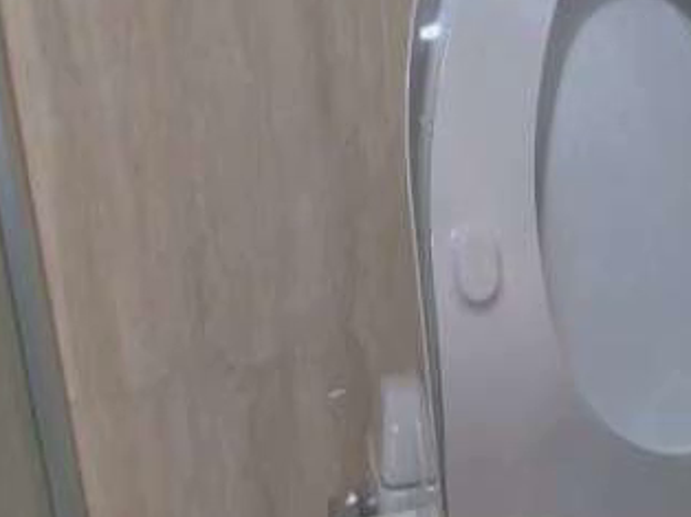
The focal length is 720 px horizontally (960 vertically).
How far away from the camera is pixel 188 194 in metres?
0.860

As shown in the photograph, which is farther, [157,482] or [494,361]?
[157,482]

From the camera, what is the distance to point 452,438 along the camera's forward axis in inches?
20.87

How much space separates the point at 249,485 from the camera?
0.900 meters

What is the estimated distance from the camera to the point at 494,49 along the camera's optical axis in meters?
0.580

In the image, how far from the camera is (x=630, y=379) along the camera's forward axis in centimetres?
60.3

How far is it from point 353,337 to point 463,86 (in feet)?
1.221

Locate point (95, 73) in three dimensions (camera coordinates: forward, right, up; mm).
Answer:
(846, -301, 165)

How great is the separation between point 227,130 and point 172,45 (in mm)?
99

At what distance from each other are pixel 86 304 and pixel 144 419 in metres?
0.130

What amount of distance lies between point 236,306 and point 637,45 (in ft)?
1.598

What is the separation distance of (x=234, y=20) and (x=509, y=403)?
502 millimetres

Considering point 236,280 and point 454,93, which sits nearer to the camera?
point 454,93

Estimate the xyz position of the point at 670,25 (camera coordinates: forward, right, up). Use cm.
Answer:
(61.6, 26.2, 14.0)

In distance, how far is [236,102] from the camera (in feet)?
2.815

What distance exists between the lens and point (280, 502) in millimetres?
906

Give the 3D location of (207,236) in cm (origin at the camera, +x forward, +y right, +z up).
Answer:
(86.5, -17.0, 1.9)

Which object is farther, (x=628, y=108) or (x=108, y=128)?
(x=108, y=128)

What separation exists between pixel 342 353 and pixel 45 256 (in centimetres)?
37.9

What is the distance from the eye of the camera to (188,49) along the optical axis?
0.852 meters

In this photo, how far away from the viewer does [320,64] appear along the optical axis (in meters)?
0.861
